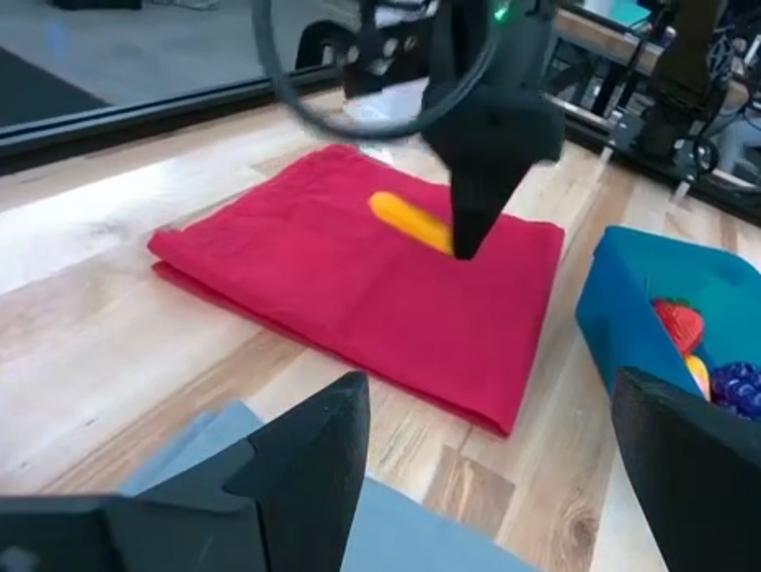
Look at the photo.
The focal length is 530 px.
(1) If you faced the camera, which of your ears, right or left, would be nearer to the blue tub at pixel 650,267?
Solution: left
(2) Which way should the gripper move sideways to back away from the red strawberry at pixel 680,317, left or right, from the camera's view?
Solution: left
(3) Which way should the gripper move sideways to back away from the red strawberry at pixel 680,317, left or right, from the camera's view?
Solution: left
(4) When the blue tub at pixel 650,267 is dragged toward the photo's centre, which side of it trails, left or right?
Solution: right
